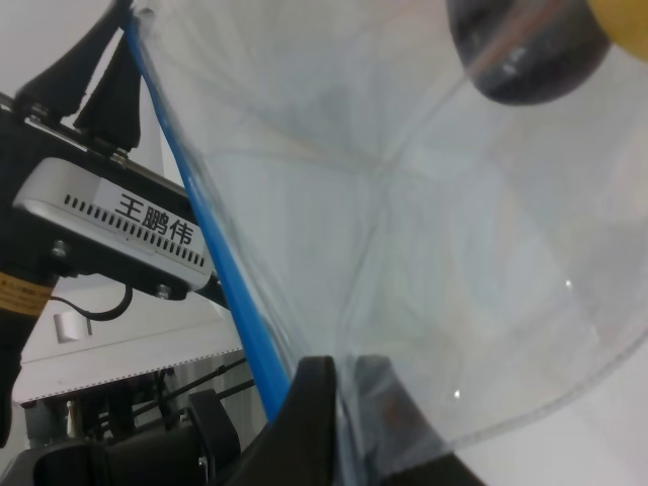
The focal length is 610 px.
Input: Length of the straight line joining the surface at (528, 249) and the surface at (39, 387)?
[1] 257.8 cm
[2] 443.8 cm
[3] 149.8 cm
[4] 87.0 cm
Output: [3]
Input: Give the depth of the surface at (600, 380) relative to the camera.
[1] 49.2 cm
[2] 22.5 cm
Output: [2]
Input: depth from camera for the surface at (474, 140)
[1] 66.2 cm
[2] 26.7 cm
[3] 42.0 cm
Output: [2]
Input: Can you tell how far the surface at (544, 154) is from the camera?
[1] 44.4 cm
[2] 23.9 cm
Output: [2]
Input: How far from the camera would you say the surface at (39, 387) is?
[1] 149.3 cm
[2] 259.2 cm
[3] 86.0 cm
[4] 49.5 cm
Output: [1]
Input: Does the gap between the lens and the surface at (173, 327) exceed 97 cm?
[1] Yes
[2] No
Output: [1]
